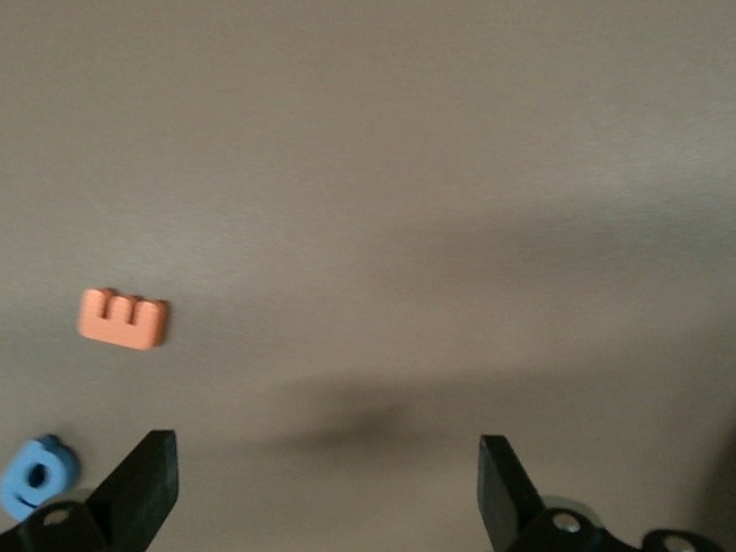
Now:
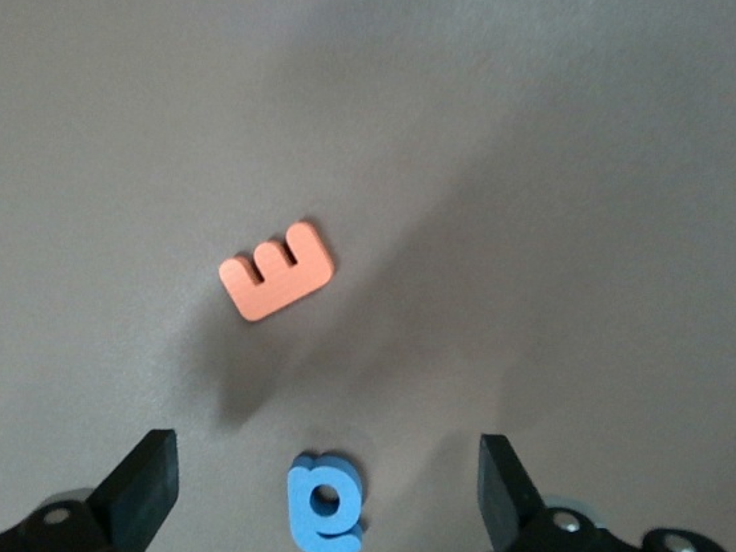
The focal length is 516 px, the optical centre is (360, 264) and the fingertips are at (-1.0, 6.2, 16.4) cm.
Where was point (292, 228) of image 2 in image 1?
[147, 303]
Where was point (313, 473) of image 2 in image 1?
[43, 453]
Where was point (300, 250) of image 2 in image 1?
[141, 318]
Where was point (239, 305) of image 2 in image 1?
[80, 320]
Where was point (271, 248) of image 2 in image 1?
[124, 303]
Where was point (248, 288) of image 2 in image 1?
[93, 315]
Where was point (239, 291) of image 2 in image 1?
[86, 312]
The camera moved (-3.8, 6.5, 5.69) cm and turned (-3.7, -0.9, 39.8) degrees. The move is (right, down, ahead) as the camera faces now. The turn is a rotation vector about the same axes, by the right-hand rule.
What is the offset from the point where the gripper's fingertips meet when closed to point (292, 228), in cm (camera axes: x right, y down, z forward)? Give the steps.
Same point in image 1: (147, 303)
Lens distortion: small
Without the rotation = (147, 303) rotated by (3.7, 0.9, -39.8) degrees = (220, 394)
Disparity in y = 394 − 228 = 166 px
Pixels from centre = 394 − 264 = 130 px
Depth = (focal length × move down − pixels from centre × move ahead) ÷ disparity = (516 × 6.5 − 130 × 5.69) ÷ 166 = (3354 − 739.7) ÷ 166 = 2614.3 ÷ 166 = 15.7 cm
Right of the camera = (x − centre x) × depth ÷ focal length = (292 − 360) × 15.7 ÷ 516 = -2.1 cm
Down from the camera = (y − centre y) × depth ÷ focal length = (228 − 264) × 15.7 ÷ 516 = -1.1 cm
From the fingertips = (right, down, depth) − fingertips = (-2.1, -1.1, 15.7) − (-1.0, 6.2, 16.4) = (-1.1, -7.3, -0.7) cm
Between the fingers? no
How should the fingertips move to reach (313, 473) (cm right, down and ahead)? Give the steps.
Same point in image 1: (43, 453)
Lens distortion: small
Without the rotation = (43, 453) rotated by (3.7, 0.9, -39.8) degrees = (239, 566)
Disparity in y = 566 − 473 = 93 px
Pixels from centre = 566 − 264 = 302 px
Depth = (focal length × move down − pixels from centre × move ahead) ÷ disparity = (516 × 6.5 − 302 × 5.69) ÷ 93 = (3354 − 1718.38) ÷ 93 = 1635.62 ÷ 93 = 17.6 cm
Right of the camera = (x − centre x) × depth ÷ focal length = (313 − 360) × 17.6 ÷ 516 = -1.6 cm
Down from the camera = (y − centre y) × depth ÷ focal length = (473 − 264) × 17.6 ÷ 516 = 7.1 cm
From the fingertips = (right, down, depth) − fingertips = (-1.6, 7.1, 17.6) − (-1.0, 6.2, 16.4) = (-0.6, 0.9, 1.2) cm
Between the fingers? maybe
